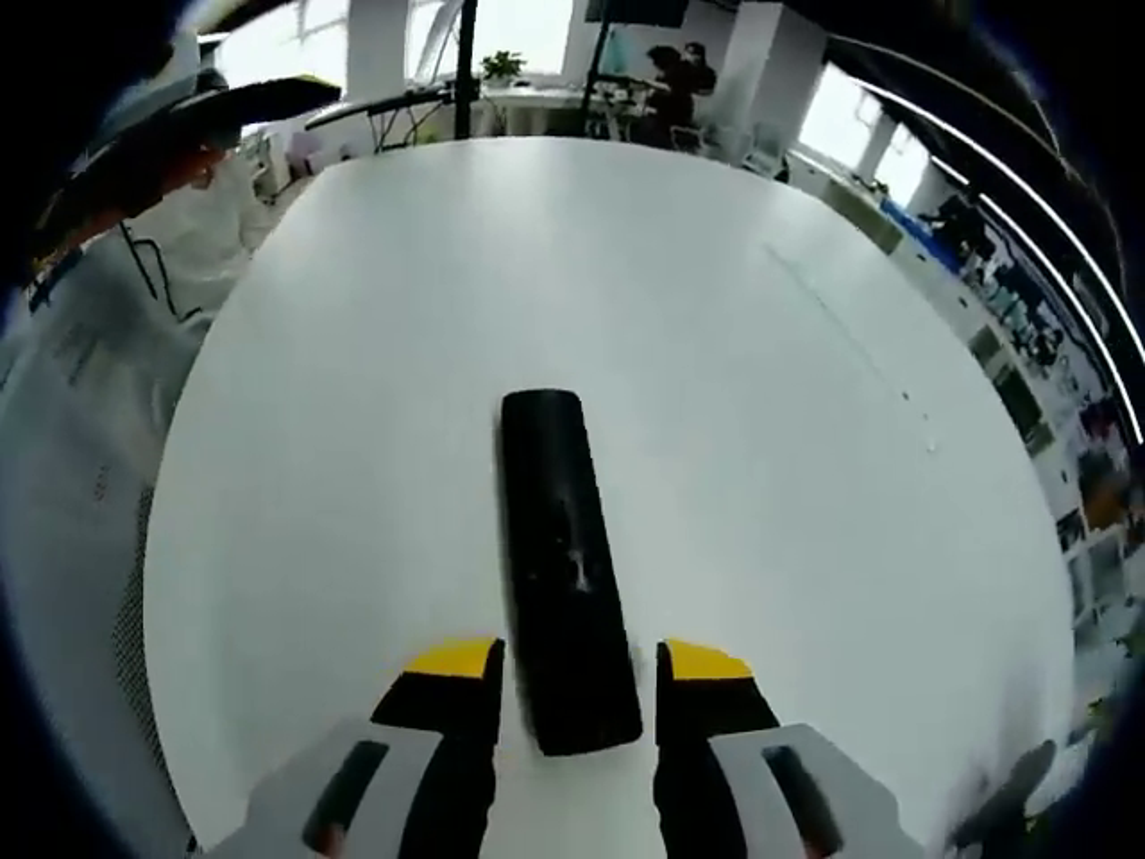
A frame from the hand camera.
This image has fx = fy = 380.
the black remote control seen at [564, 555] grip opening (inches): 1.6
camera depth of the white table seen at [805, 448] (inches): 7.9
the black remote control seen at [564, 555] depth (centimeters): 13.4
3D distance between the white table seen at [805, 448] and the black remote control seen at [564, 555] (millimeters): 165
